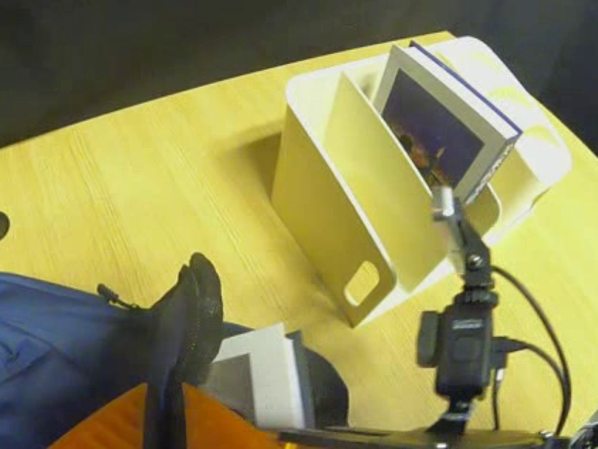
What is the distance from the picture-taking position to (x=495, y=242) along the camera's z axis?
2.107ft

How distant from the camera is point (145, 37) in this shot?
1.678 ft

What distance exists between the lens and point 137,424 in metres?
0.107

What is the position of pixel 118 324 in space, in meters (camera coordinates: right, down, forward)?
(-0.162, 0.108, 0.386)

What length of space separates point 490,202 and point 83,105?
1.859 ft

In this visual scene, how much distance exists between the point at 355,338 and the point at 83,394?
0.318 m

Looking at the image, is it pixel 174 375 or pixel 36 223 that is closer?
pixel 174 375

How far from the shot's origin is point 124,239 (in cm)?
53.8

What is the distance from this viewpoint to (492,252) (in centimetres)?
63.7

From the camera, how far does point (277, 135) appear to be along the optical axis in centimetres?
68.0

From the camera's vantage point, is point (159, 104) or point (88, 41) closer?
point (88, 41)

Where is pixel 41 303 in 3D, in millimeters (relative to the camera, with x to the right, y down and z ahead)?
(-230, 86, 361)

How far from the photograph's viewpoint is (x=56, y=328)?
0.357 metres

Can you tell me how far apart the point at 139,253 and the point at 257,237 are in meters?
0.152

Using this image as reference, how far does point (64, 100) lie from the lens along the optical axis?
53.7cm

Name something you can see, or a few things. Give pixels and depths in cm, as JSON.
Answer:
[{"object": "desk", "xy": [122, 195], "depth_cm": 57.1}, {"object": "cream bookshelf", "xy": [350, 209], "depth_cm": 45.6}]

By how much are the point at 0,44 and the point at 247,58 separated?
1.310 ft

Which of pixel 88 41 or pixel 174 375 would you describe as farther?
pixel 88 41
